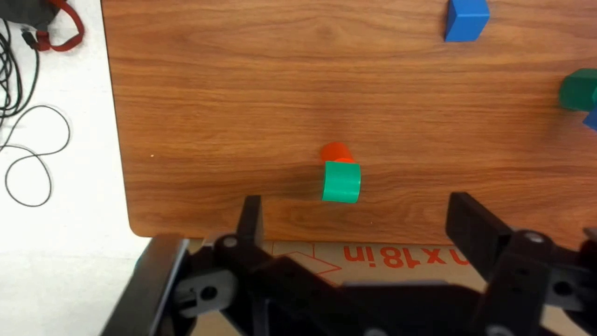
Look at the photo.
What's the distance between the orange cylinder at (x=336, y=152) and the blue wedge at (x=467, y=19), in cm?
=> A straight line from the orange cylinder at (x=336, y=152) to the blue wedge at (x=467, y=19) would be 16.2cm long.
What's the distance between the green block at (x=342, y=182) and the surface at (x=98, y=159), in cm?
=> A straight line from the green block at (x=342, y=182) to the surface at (x=98, y=159) would be 110.8cm long.
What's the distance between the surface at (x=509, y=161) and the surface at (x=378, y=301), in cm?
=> A straight line from the surface at (x=509, y=161) to the surface at (x=378, y=301) would be 33.4cm long.
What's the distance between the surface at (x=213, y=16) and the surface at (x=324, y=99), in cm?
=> A straight line from the surface at (x=213, y=16) to the surface at (x=324, y=99) would be 13.0cm long.
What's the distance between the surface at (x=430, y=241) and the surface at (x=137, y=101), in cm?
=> A straight line from the surface at (x=430, y=241) to the surface at (x=137, y=101) would be 34.5cm long.
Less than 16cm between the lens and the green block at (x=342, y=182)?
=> Nope
